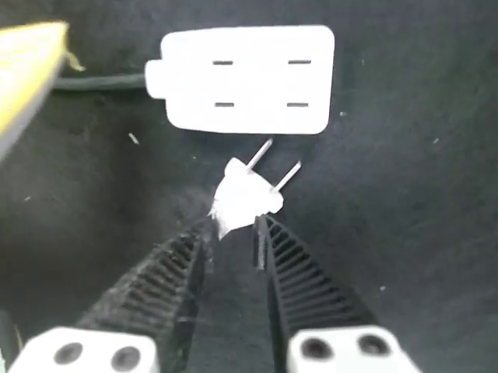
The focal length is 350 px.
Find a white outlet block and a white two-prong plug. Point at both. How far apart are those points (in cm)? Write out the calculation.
White outlet block: pixel (249, 77), depth: about 10.5 cm
White two-prong plug: pixel (247, 199), depth: about 13.2 cm
Gap in the image plane: about 3.8 cm
Depth gap = 13.2 - 10.5 = 2.7 cm
Straight-line distance = sqrt(gap in the image plane^2 + depth gap^2) = sqrt(3.8^2 + 2.7^2) = 4.7 cm
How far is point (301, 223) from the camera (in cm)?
13.8
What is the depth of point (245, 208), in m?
0.132
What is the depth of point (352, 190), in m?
0.132
